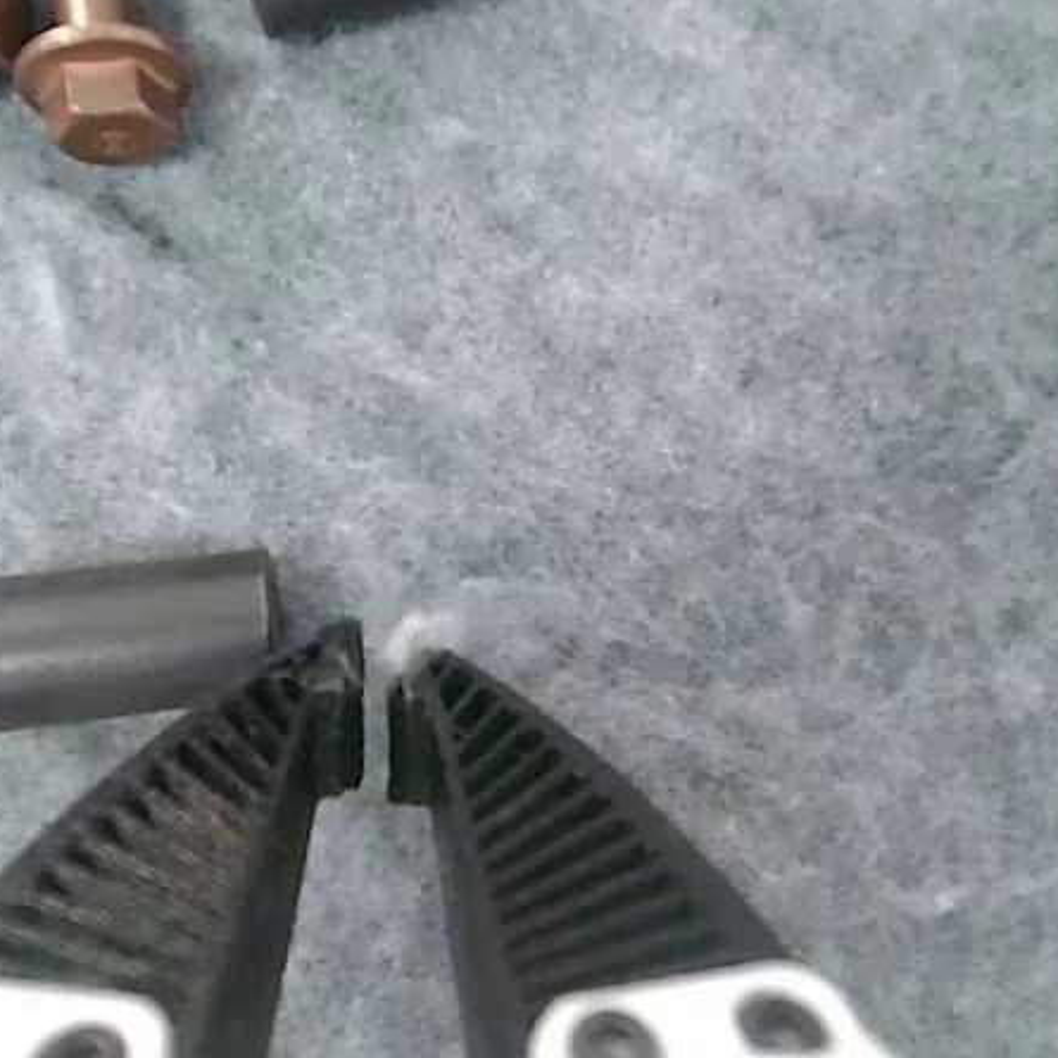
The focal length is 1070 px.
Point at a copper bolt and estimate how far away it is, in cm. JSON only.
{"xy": [103, 82], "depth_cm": 13.0}
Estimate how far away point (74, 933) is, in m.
0.084
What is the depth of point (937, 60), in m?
0.156
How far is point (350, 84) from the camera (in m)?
0.149
